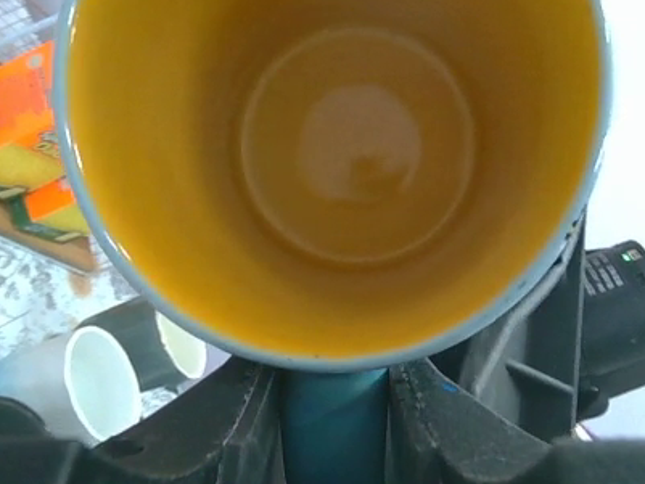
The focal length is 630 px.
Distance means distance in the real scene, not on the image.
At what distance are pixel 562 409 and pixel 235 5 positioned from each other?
6.23 inches

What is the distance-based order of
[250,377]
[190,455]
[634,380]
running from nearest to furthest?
1. [190,455]
2. [250,377]
3. [634,380]

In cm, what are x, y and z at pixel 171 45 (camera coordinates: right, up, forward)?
(-2.8, 3.7, 11.9)

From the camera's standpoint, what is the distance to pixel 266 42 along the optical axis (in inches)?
5.55

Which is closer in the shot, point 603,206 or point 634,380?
point 634,380

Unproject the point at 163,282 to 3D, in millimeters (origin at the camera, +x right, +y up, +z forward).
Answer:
(-26, -7, 102)

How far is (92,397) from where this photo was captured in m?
0.473

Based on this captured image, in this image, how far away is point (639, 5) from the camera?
68.3cm

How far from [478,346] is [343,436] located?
64 millimetres

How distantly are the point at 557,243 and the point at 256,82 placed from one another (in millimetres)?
81

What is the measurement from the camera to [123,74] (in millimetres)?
110

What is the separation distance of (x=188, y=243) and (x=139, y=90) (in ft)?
0.095

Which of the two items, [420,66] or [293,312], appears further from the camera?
[420,66]

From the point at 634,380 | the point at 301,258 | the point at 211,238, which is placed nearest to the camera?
the point at 211,238

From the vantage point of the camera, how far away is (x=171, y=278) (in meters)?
0.105

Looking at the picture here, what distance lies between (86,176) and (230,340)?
34 millimetres

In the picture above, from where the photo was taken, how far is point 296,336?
0.105 meters

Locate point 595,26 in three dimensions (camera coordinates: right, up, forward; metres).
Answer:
(0.042, 0.033, 0.095)

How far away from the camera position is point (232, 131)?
145mm

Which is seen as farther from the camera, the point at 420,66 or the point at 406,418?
the point at 420,66

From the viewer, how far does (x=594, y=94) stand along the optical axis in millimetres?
96

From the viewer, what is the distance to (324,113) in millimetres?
149
